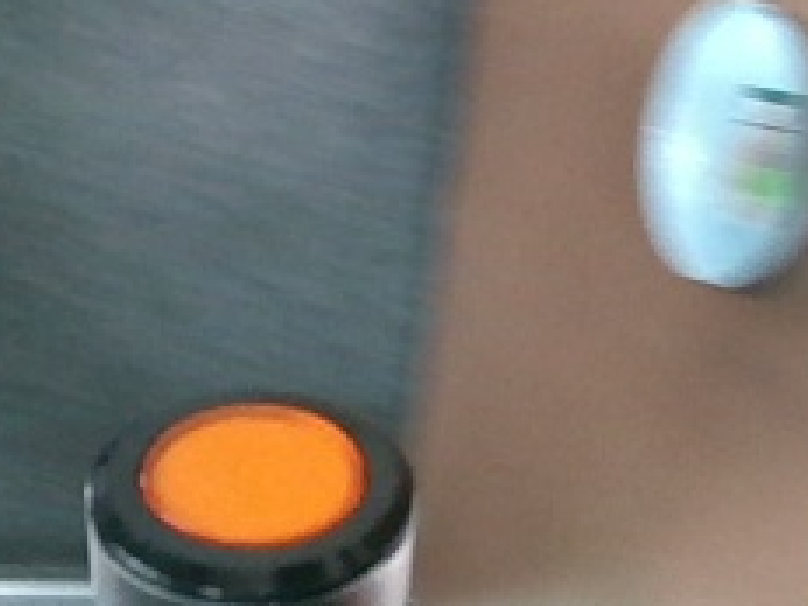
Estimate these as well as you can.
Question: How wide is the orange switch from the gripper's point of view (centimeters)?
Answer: It's about 2.4 cm across.

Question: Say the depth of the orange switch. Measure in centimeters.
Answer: Maybe 13.7 cm.

